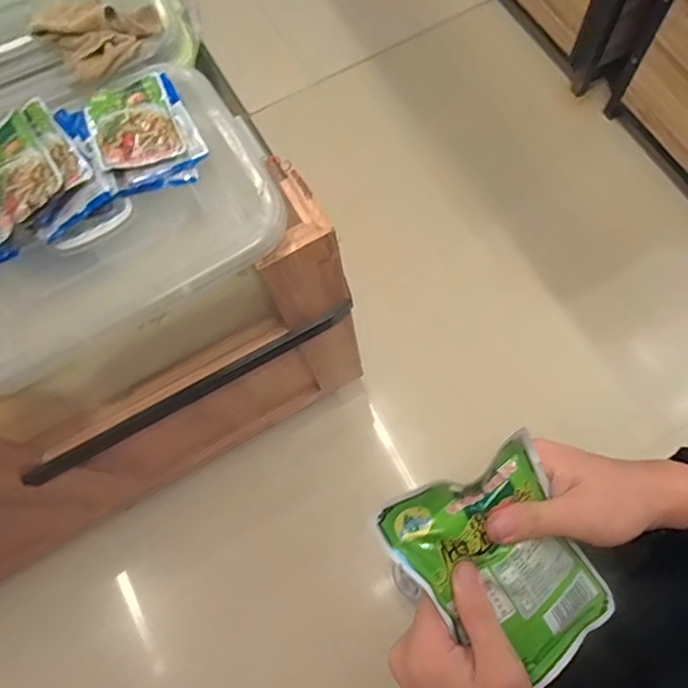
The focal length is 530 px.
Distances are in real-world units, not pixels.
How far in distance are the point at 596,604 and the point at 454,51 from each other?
185.7 cm

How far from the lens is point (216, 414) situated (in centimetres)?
113.7

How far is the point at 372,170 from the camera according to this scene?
1.81m

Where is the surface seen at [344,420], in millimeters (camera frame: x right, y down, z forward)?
(3, 259, 1795)

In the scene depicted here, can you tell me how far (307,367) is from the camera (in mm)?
1202

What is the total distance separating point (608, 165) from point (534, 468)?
178.6 cm

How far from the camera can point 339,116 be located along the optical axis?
5.768 ft

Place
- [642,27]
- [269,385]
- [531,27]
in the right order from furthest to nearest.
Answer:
1. [531,27]
2. [642,27]
3. [269,385]

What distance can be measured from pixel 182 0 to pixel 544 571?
96.2 centimetres

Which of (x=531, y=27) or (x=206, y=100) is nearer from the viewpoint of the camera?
(x=206, y=100)

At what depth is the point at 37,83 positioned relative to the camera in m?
0.79

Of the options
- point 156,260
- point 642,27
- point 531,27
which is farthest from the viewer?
point 531,27

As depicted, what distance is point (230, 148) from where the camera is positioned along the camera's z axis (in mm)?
731

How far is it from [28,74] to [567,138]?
1.62 m

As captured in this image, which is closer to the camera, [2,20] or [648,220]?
[2,20]

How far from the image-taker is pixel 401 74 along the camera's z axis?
178.1cm

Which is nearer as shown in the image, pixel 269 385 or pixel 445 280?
pixel 269 385

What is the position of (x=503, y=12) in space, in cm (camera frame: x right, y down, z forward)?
(52.6, -108.6, 172.6)

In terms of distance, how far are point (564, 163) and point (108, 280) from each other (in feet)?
5.47

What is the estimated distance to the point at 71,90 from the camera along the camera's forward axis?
0.79 meters

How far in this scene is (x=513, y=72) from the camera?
5.886ft

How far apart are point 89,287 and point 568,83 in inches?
66.60

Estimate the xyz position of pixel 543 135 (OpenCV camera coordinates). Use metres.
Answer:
(0.704, -0.733, 1.842)
